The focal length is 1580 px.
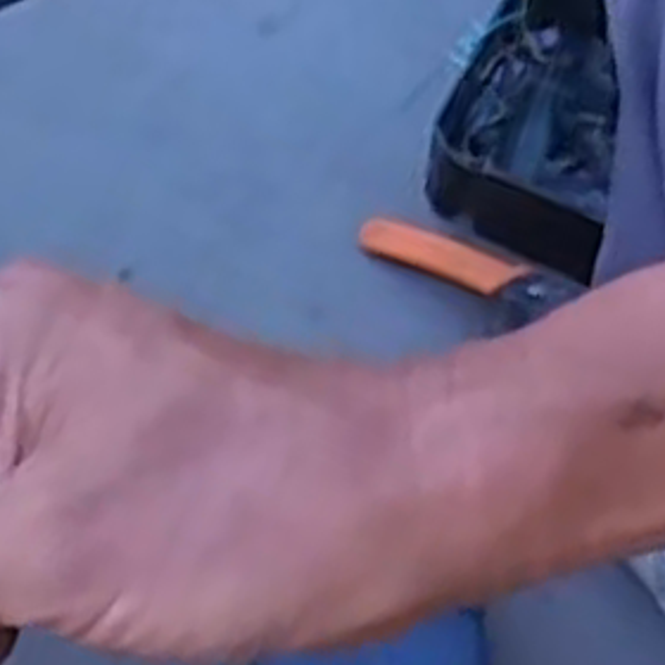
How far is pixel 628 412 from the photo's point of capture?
0.283 metres

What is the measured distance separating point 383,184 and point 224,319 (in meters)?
0.107

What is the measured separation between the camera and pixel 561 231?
802 mm

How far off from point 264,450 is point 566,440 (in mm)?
53

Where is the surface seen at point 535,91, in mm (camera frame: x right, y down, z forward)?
(100, -120, 791)

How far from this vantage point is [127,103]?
31.48 inches

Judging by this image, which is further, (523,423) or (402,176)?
(402,176)

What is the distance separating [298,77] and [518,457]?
559 mm

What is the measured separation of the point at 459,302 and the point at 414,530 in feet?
1.662

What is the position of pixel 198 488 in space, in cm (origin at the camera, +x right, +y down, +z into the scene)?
(-2.3, 2.7, 27.2)

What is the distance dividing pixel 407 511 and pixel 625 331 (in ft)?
0.176

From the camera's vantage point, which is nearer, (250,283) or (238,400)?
(238,400)

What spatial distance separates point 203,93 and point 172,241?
78mm

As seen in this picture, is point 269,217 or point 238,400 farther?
point 269,217

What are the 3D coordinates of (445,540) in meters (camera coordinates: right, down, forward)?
(0.019, 0.036, 0.277)

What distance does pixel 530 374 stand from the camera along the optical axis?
0.939 feet

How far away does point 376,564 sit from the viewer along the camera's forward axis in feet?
0.904

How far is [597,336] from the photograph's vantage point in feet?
0.956

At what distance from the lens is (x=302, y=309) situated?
31.46 inches

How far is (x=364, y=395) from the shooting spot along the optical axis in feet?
0.944

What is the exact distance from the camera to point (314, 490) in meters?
0.273
